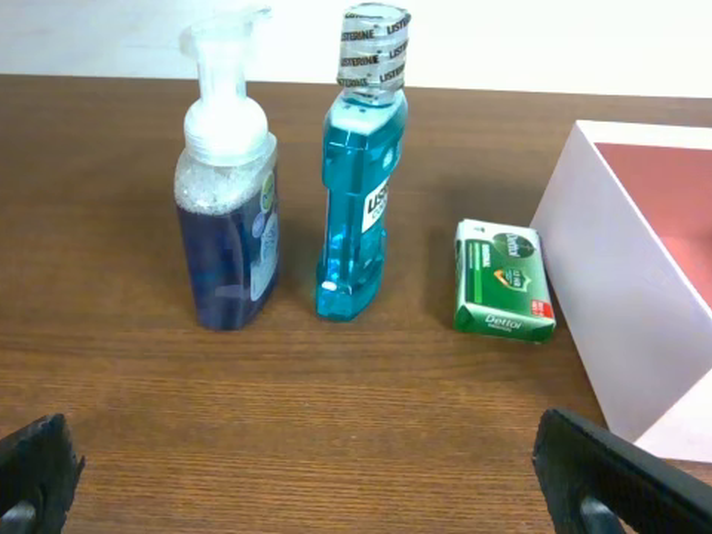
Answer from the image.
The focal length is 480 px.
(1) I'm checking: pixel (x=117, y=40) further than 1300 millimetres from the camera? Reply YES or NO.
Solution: NO
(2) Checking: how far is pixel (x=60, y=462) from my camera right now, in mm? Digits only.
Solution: 85
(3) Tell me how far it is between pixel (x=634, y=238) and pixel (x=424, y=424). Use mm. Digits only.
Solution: 144
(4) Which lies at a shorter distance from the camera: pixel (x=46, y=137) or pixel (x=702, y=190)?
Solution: pixel (x=702, y=190)
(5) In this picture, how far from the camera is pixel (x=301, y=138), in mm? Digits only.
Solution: 481
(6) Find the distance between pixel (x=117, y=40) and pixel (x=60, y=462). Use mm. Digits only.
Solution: 596
